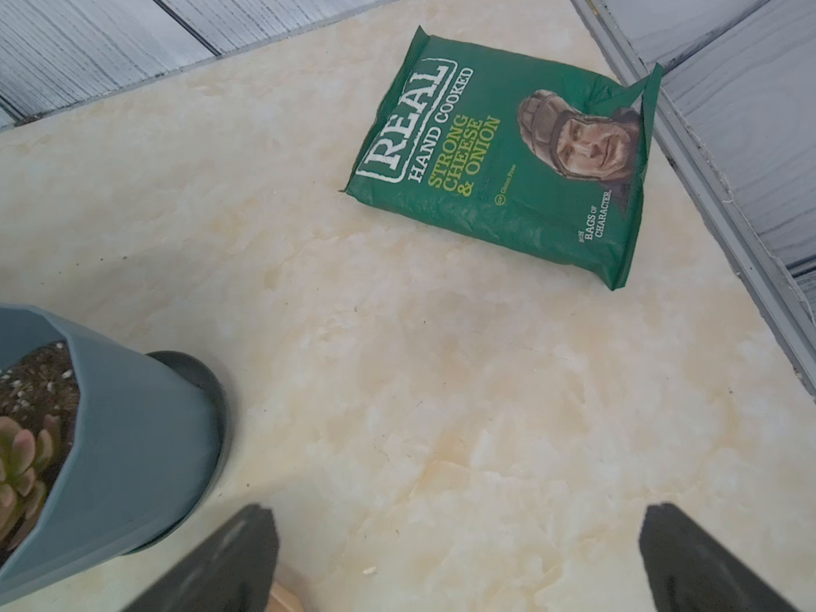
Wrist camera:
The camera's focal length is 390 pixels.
Question: Forward gap along the gripper's axis between gripper tips and the green crisp bag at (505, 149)? I need it in inches. A rough figure will do.
Answer: 11

Question: Checking alignment with the green crisp bag: does the arm go left or right?
Answer: right

Question: in gripper-cam coordinates, is the green crisp bag an up move or a down move?
Answer: up

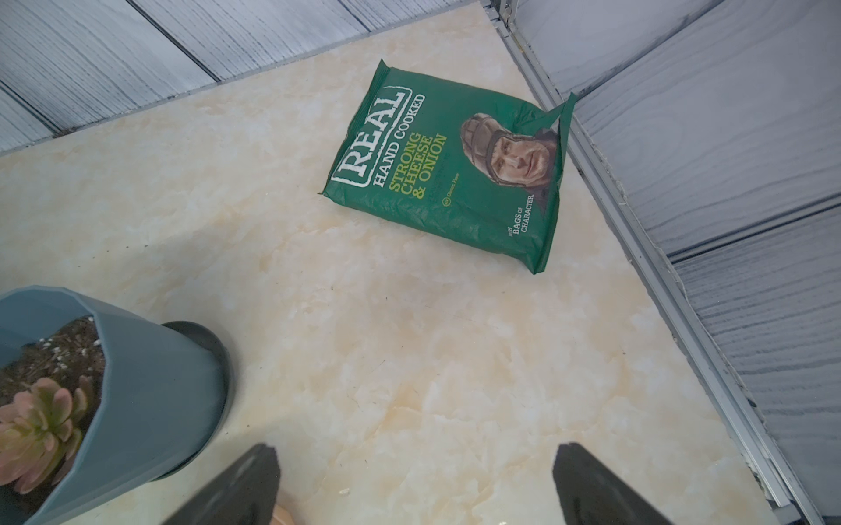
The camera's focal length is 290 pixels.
Question: Forward gap along the gripper's axis between gripper tips and the green crisp bag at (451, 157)? I need it in inches. A rough figure will do.
Answer: 10

Question: Checking alignment with the green crisp bag: does the arm go left or right?
Answer: right

Question: in gripper-cam coordinates, is the green crisp bag an up move or a down move?
Answer: up

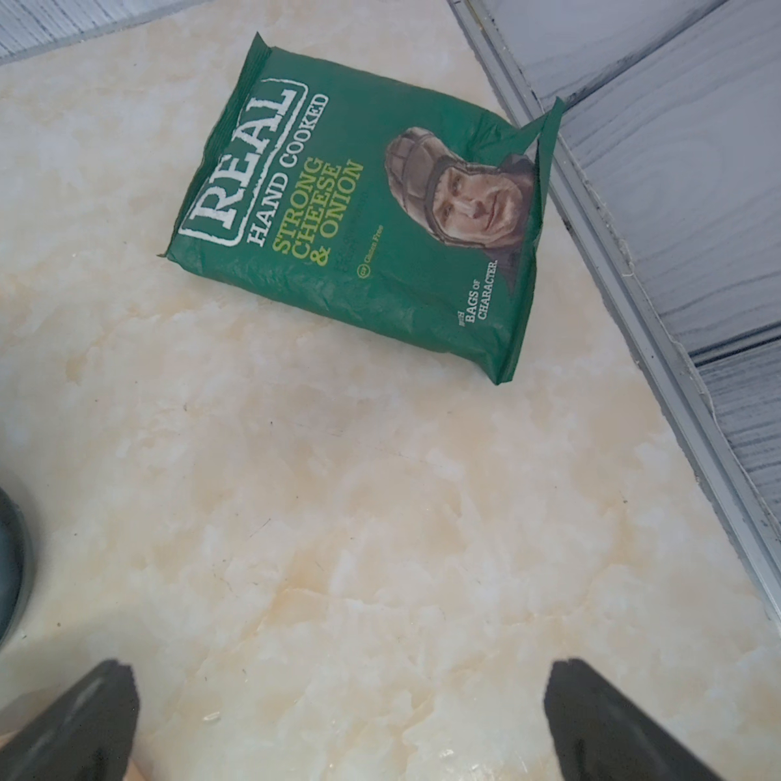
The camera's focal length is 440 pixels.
Question: Forward gap along the gripper's axis between gripper tips and the crisp bag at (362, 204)? I need it in inches. A rough figure will do.
Answer: 10

Question: Checking alignment with the crisp bag: does the arm go left or right?
Answer: right

Question: in gripper-cam coordinates, is the crisp bag an up move or a down move?
Answer: up

